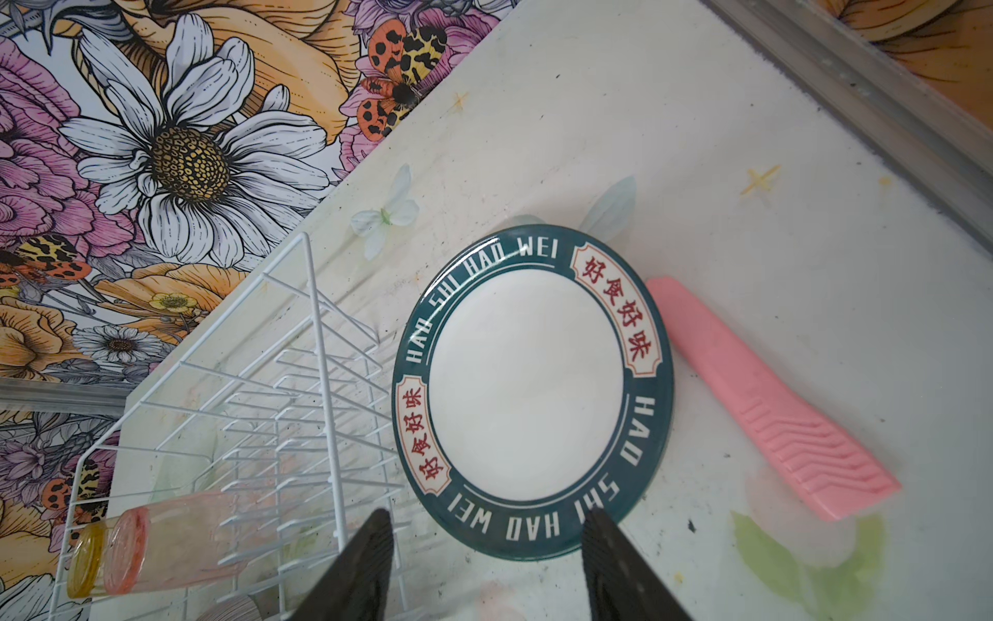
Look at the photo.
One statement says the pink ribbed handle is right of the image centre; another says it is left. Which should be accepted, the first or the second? the first
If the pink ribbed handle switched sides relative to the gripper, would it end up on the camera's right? no
